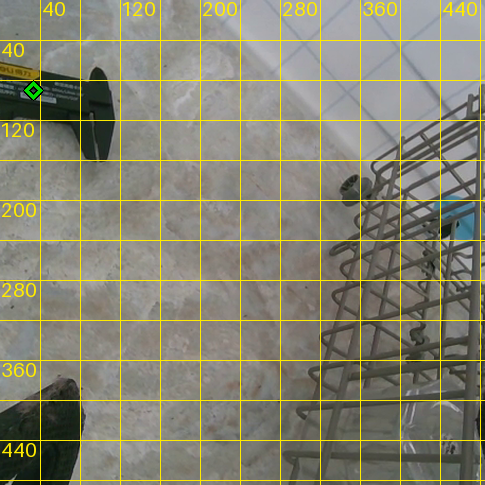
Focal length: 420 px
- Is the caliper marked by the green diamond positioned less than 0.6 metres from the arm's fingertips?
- yes
